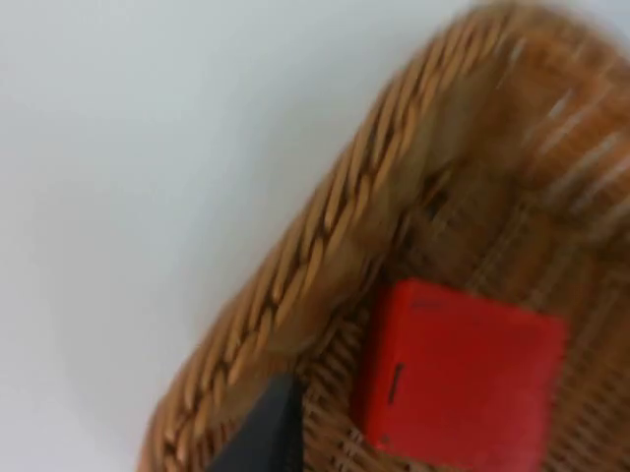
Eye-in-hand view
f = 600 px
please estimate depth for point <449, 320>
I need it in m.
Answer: Roughly 0.180 m.
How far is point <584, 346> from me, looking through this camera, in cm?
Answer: Roughly 23.7 cm.
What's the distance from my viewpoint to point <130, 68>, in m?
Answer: Roughly 0.231 m.
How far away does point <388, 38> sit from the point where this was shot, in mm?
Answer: Roughly 242 mm.
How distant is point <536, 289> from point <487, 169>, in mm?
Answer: Roughly 51 mm.
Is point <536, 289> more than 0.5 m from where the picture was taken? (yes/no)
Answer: No.
